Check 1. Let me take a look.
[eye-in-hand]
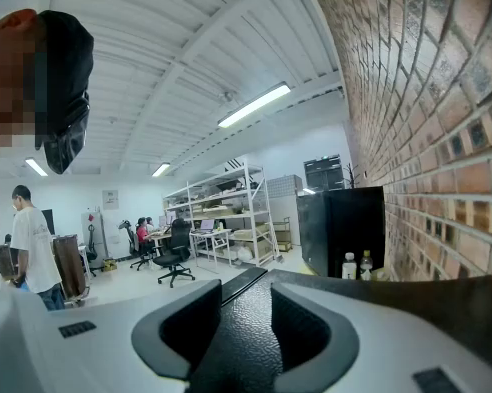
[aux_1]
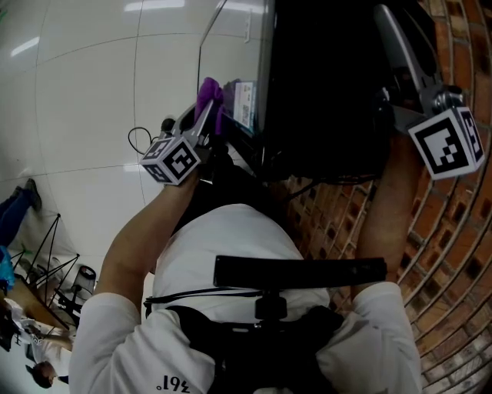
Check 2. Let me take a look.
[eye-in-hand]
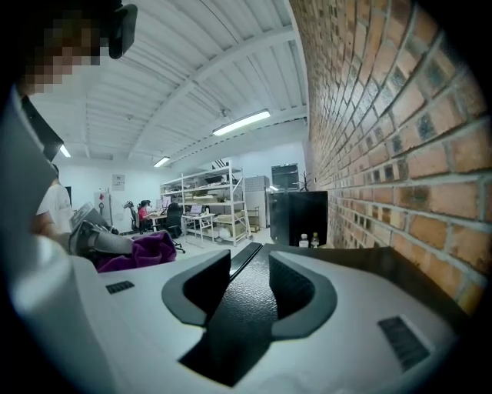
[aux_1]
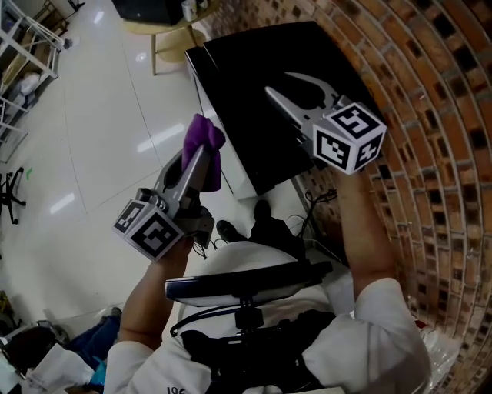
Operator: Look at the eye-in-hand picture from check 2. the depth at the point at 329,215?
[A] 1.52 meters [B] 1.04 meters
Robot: B
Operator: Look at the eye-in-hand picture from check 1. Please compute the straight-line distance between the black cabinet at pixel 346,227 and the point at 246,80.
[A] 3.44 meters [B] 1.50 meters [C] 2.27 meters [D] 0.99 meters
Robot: C
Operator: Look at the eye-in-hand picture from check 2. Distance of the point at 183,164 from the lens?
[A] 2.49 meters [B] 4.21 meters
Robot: B
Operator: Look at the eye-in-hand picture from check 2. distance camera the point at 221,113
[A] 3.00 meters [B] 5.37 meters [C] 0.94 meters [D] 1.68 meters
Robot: D
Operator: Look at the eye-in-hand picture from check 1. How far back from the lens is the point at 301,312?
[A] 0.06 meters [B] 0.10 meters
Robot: A
